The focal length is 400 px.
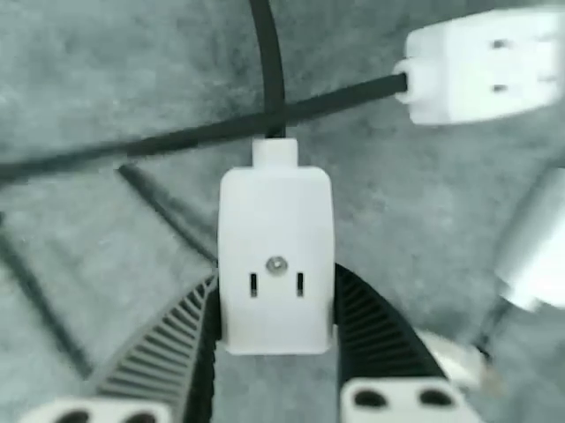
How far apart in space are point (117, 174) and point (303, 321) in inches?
3.45

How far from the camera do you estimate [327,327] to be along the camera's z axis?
0.108 metres

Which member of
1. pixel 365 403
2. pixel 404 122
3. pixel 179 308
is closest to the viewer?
pixel 365 403

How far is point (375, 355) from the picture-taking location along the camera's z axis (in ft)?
0.275

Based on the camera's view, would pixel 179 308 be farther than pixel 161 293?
No

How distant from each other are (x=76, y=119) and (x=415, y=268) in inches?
5.83

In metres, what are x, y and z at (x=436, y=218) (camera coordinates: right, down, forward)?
(0.065, 0.004, 0.162)

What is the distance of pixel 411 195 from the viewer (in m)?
0.159

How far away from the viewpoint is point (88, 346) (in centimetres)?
17.9

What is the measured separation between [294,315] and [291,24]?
102 mm

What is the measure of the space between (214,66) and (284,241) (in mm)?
76

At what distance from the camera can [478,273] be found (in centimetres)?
17.1

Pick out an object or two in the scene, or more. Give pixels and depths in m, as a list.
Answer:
- held socket (275, 229): 0.107 m

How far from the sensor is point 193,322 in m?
0.094

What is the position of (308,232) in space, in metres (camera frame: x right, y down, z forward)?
(0.009, 0.006, 0.107)

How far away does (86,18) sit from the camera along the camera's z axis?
0.139 m

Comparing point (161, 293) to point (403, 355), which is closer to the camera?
point (403, 355)

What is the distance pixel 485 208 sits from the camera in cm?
16.0
